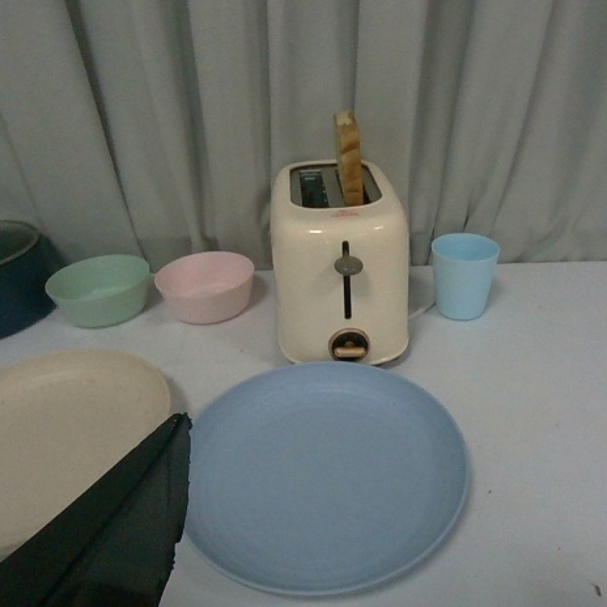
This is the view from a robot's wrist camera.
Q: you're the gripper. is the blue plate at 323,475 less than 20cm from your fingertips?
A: no
